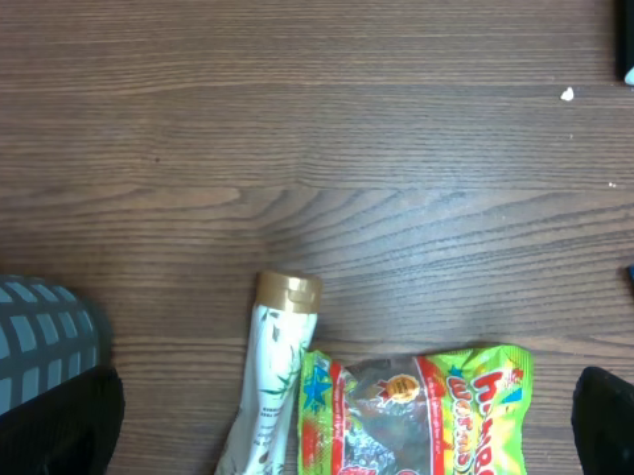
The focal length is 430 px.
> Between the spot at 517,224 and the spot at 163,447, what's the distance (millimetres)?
341
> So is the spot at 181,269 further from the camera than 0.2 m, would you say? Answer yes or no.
yes
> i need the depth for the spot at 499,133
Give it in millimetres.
352
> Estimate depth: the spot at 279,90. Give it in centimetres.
36.4
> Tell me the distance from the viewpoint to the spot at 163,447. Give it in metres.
0.349
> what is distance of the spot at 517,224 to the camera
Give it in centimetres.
34.6
